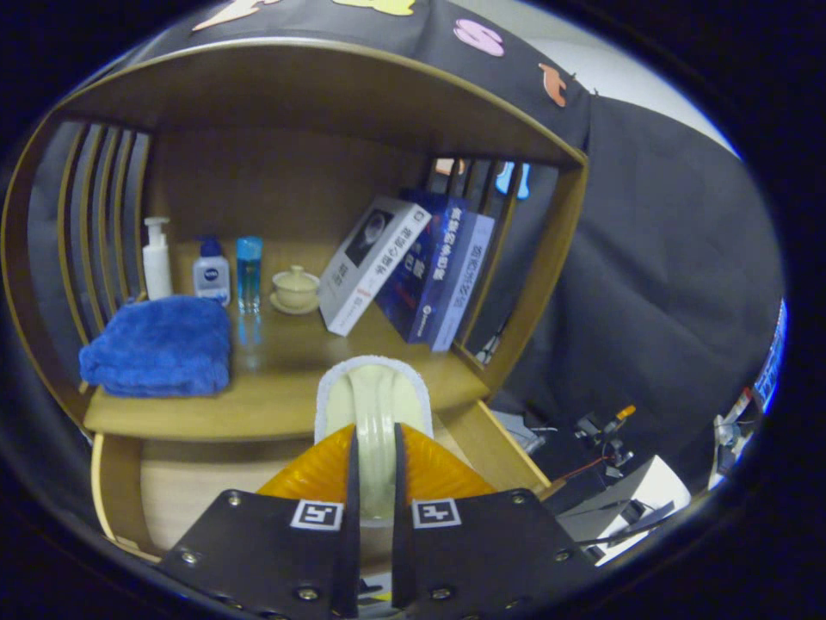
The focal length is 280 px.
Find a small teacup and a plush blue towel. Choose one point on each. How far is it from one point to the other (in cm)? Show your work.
Small teacup: pixel (296, 288), depth ~ 41.6 cm
Plush blue towel: pixel (159, 348), depth ~ 22.4 cm
Difference across the image ~ 13.4 cm
Depth difference = 41.6 - 22.4 = 19.2 cm
Straight-line distance = sqrt(difference across the image**2 + depth difference**2) = sqrt(13.4**2 + 19.2**2) = 23.4 cm
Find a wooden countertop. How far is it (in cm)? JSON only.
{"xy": [270, 404], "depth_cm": 27.5}
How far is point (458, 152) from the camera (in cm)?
38.6
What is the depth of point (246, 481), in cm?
27.1
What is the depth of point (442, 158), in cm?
43.6
